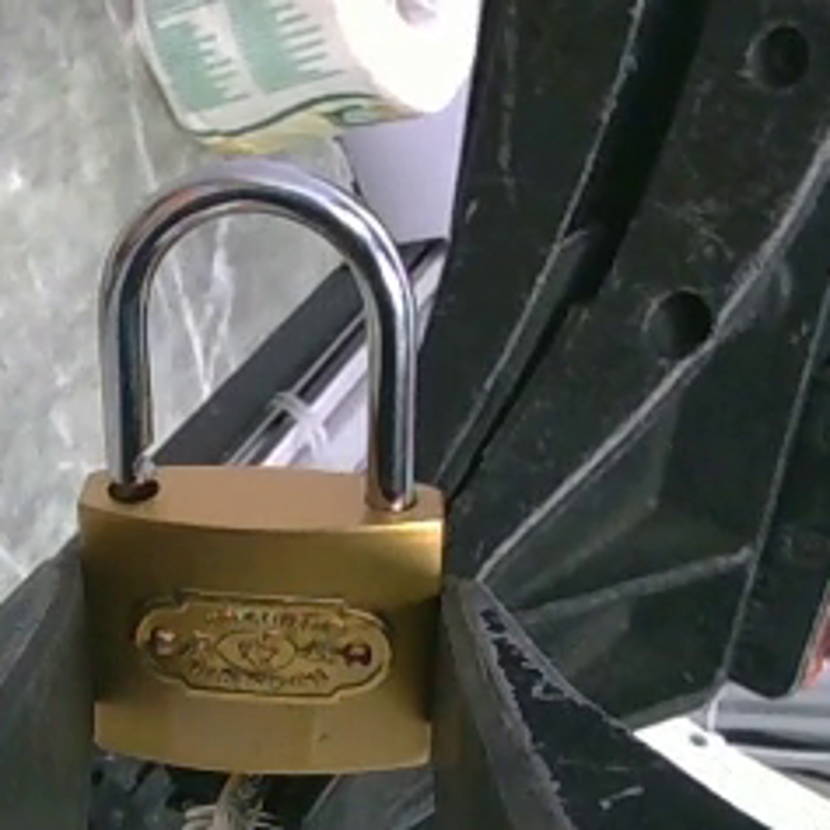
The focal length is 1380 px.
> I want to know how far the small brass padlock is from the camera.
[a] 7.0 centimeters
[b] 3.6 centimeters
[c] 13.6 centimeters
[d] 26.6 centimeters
c
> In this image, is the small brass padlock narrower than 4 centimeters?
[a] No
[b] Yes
b
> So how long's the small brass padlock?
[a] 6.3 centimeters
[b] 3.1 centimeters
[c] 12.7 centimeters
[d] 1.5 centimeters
a
